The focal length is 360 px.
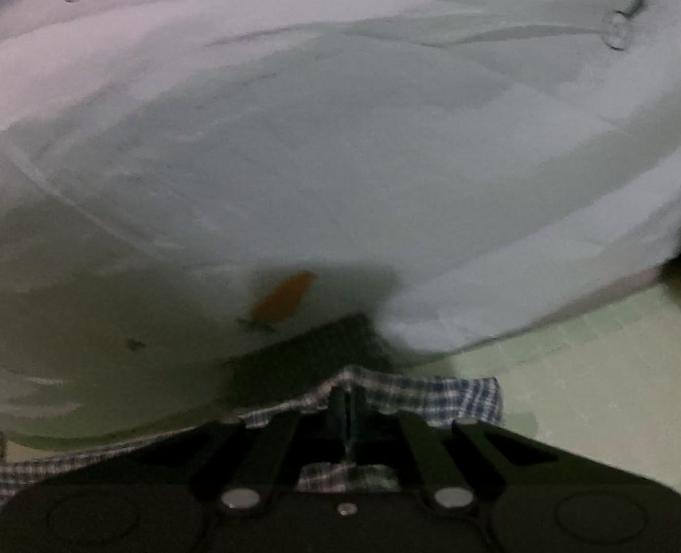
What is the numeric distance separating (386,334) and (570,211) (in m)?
0.165

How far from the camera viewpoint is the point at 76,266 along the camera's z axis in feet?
0.581

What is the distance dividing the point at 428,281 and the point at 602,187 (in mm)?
134

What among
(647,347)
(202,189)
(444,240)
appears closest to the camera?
(202,189)

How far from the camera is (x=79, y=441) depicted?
0.361m

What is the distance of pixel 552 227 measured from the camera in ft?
0.679

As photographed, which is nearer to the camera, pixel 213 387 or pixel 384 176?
pixel 384 176

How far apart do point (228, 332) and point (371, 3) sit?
0.206 meters

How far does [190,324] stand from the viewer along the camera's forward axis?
0.726 feet

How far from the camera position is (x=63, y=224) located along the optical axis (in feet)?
0.519

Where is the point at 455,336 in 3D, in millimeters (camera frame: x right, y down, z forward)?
(103, 53, 310)

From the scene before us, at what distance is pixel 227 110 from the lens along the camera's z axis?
134 millimetres

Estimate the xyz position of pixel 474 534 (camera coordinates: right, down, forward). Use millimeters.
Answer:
(21, 39, 42)

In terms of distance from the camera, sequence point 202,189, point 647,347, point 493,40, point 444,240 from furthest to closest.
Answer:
1. point 647,347
2. point 444,240
3. point 202,189
4. point 493,40

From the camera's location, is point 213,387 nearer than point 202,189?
No

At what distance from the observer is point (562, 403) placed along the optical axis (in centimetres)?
27.9

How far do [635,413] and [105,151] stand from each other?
0.438 meters

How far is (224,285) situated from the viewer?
20.1cm

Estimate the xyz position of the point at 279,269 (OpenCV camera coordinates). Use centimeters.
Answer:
(-3.4, -0.4, 19.9)

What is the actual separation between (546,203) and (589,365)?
0.220 meters

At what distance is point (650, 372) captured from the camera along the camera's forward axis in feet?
0.861

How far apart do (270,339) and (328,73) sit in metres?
0.176
